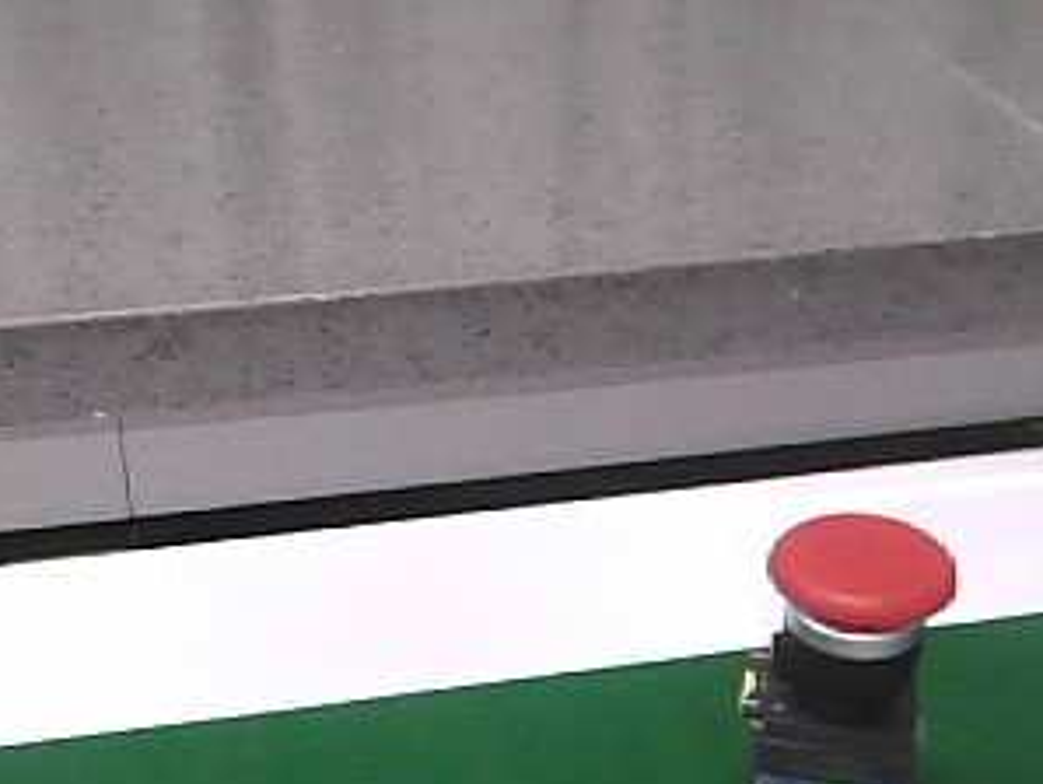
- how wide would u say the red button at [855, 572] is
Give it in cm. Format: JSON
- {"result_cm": 3.8}
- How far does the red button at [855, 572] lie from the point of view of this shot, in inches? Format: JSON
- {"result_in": 14.5}
